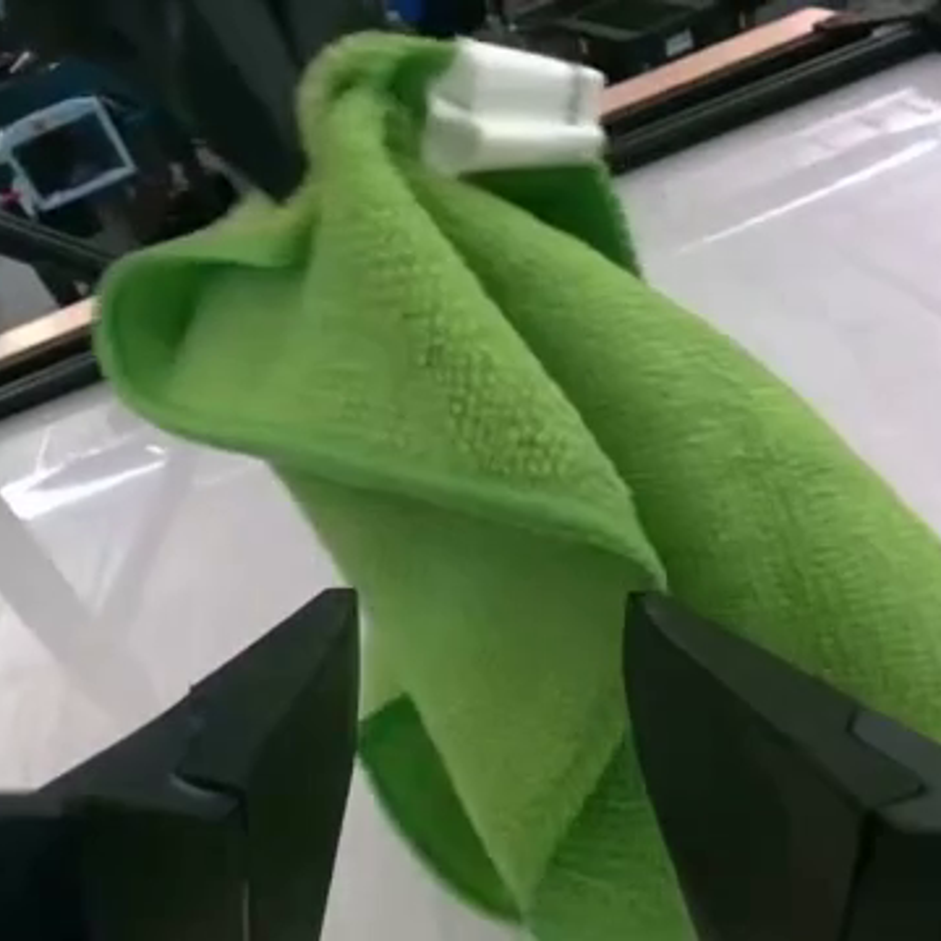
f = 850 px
- What is the current distance between the fingertips and the towel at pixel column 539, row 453? A rough figure will do.
- approximately 2 cm
